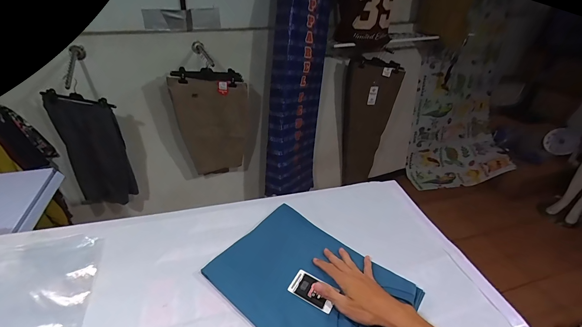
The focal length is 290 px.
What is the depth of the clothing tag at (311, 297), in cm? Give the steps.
Endpoints: (291, 281), (333, 305)
Physical size ≈ 8.8 cm
Apparent size = √((333 − 291)² + (305 − 281)²) = 48 px
Depth = focal length × physical size / apparent size = 290 × 8.8 / 48 = 53.2 cm
